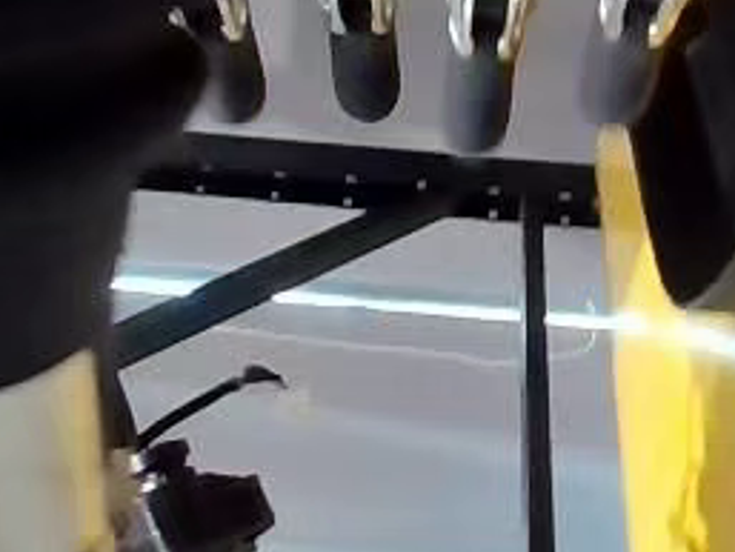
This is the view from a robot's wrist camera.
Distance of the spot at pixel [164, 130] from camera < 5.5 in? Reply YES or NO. YES
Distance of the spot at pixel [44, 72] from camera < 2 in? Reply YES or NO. NO
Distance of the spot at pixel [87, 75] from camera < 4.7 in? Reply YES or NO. YES
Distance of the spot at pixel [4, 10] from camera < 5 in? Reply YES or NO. YES
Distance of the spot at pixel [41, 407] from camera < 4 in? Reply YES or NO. NO
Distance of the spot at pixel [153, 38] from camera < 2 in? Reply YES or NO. NO
